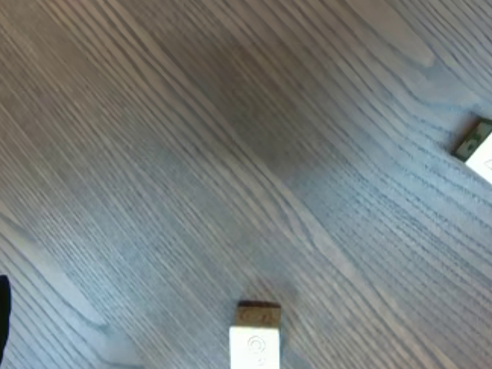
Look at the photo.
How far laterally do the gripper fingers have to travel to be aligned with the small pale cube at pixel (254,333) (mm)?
Right 13 mm
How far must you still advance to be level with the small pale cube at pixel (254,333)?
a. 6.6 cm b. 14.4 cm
b
